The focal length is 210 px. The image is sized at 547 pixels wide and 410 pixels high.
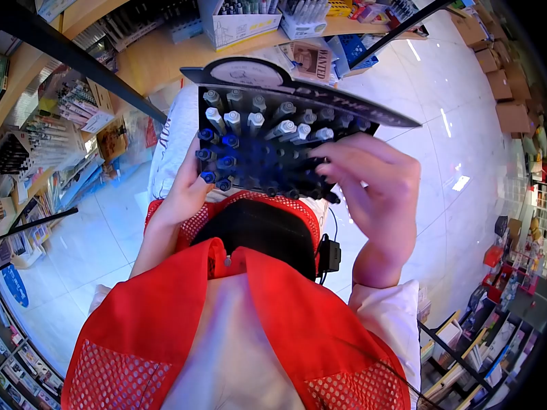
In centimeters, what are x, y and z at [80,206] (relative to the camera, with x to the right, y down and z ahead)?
(-105.1, 0.9, 79.7)

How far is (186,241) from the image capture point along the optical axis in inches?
13.68

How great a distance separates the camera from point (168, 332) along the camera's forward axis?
0.478 ft

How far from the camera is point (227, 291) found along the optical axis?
0.221 m

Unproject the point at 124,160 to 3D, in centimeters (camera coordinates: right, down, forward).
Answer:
(-66.9, -20.5, 76.8)

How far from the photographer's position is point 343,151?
14.2cm

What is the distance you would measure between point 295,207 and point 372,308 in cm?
25.7

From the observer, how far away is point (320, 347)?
16.5 cm

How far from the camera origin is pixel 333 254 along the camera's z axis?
0.490 meters

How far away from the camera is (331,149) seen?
14.9cm

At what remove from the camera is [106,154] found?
72.8cm

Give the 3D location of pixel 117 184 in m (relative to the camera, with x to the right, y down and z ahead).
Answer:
(-0.751, -0.101, 0.814)

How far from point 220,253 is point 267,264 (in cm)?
6.3

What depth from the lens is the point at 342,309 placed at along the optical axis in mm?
236
